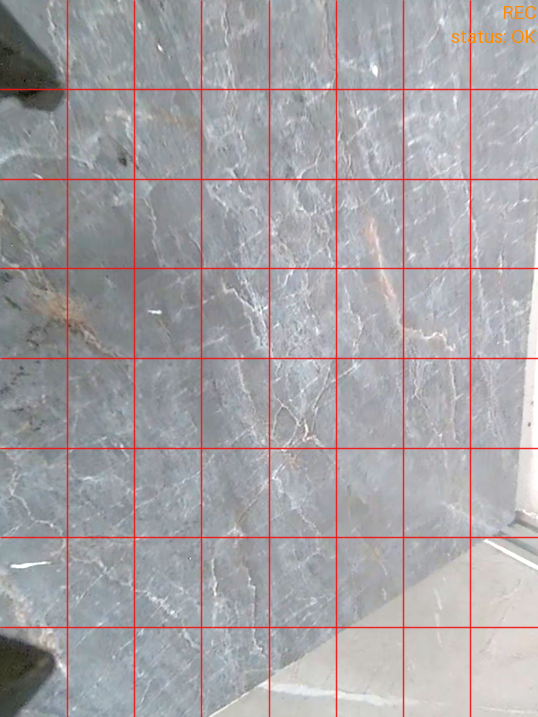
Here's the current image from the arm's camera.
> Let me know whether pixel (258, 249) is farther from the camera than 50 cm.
no
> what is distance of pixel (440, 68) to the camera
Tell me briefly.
It's 32.8 cm away.
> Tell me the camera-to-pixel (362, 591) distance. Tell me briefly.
About 39.5 cm from the camera.
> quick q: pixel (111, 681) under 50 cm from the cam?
yes
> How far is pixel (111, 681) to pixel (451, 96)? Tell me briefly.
roughly 38.6 cm
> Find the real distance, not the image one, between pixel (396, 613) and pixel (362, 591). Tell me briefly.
Close to 9.7 cm.
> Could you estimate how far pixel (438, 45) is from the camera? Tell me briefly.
It's 32.3 cm away.
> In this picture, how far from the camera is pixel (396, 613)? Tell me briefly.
Around 46.5 cm.
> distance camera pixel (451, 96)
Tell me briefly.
Its depth is about 33.7 cm.
